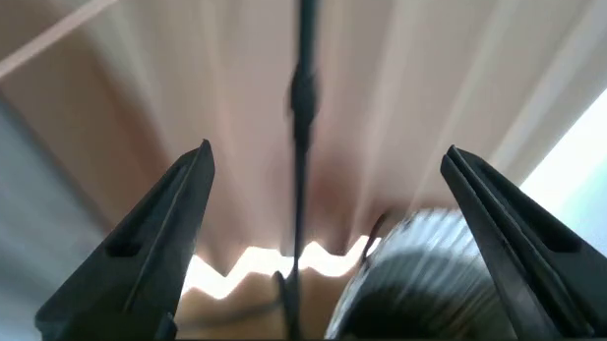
> Which of point 232,260 and point 214,114 is the camera farther from?
point 232,260
> Tell me the distance between the camera and point 208,116.
59.1 cm
> How far back from the lens is point 268,81?
57.6 cm
